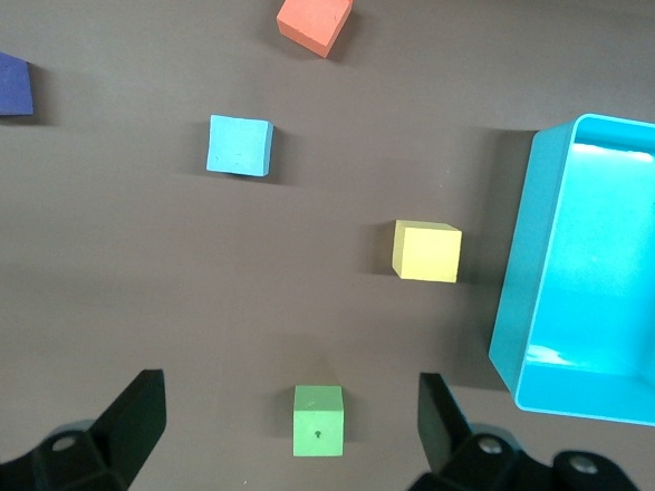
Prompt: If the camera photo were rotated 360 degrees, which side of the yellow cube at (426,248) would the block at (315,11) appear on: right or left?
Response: left

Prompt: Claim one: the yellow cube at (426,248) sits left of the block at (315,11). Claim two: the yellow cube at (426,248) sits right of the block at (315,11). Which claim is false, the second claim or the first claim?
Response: the first claim

